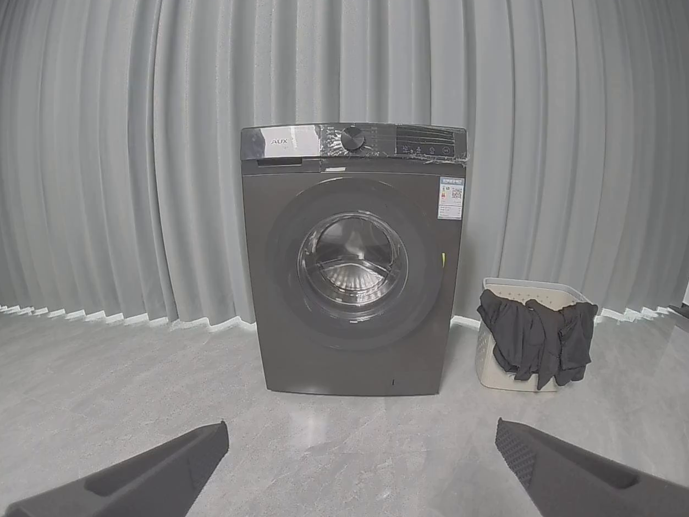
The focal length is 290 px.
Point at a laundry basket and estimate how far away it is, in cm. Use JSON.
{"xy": [556, 296], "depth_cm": 101.2}
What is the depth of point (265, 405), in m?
0.898
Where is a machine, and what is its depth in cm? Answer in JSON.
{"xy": [354, 211], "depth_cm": 71.6}
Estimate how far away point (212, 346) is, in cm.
122.9
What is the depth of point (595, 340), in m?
1.229
